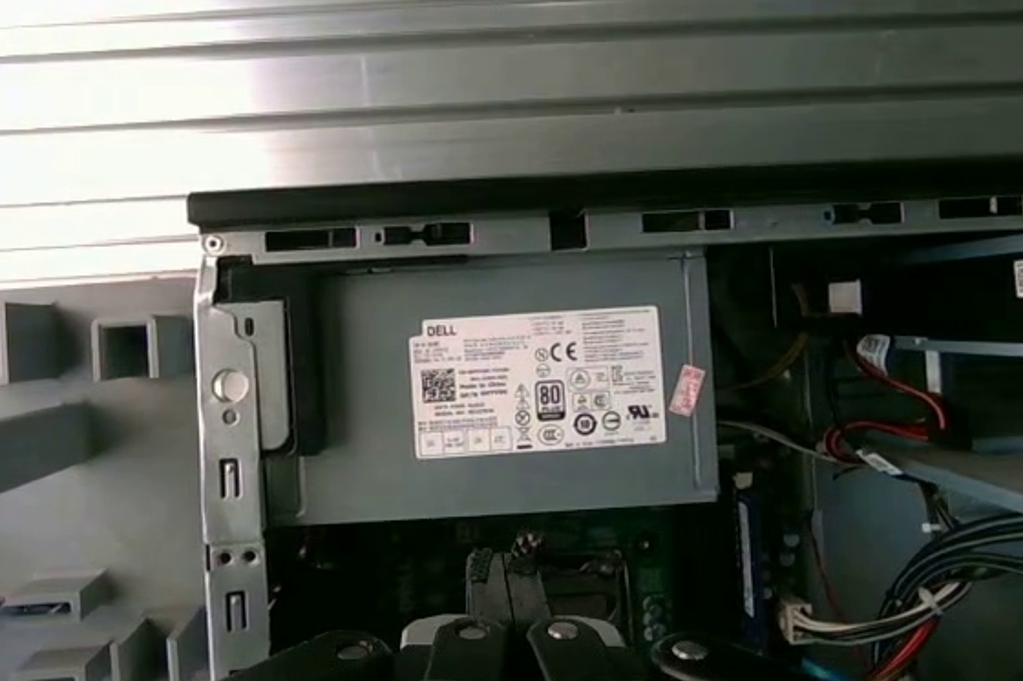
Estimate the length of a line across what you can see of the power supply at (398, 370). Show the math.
Real span ≈ 15.2 cm
Edges: (202, 382), (709, 353)
Span in the image = √((709 − 202)² + (382 − 353)²) = 508 px
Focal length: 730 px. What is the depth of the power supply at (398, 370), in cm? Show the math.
Depth = focal length × real span ÷ span in the image = 730 × 15.2 ÷ 508 = 21.8 cm
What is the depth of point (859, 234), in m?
0.22
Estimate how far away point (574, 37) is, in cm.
38.5
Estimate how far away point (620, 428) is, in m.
0.22
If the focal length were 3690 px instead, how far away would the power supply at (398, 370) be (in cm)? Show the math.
Depth = focal length × real span ÷ span in the image = 3690 × 15.2 ÷ 508 = 110.4 cm
